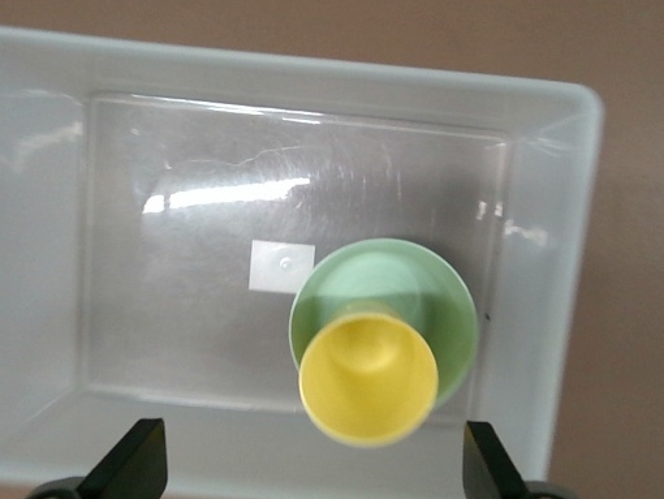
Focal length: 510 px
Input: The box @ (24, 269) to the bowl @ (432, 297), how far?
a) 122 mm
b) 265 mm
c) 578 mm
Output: b)
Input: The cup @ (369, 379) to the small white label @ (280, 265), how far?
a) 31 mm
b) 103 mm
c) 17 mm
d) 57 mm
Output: b)
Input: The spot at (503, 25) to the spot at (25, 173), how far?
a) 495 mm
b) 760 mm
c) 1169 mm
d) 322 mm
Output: d)
